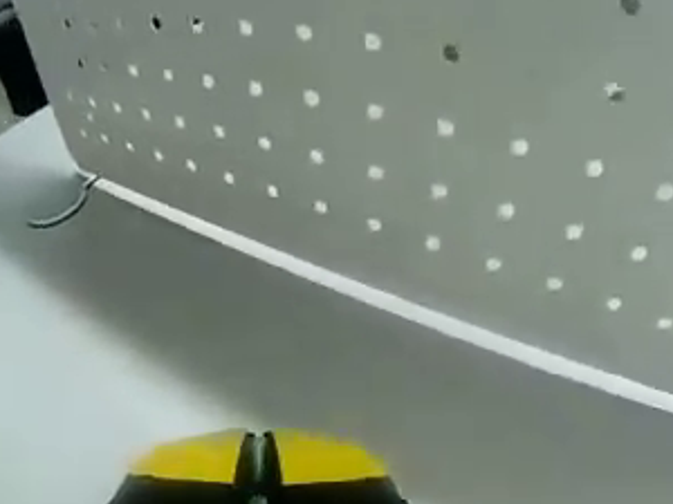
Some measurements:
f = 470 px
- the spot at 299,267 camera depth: 24.8 cm
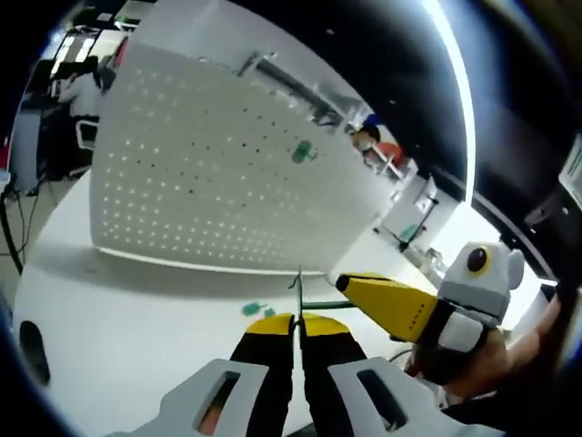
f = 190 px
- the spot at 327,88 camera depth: 258.3 cm
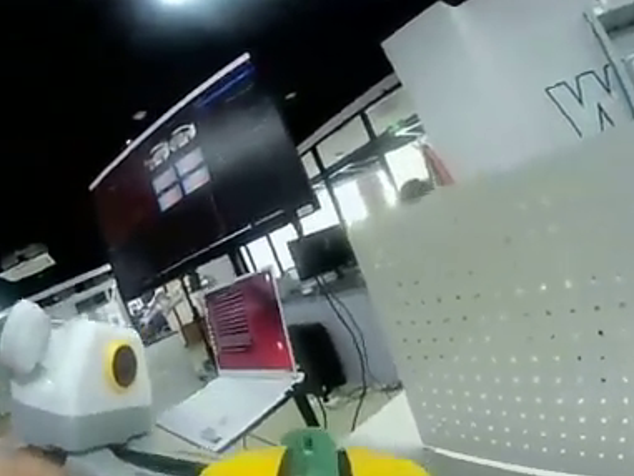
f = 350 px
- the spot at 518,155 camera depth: 233.1 cm
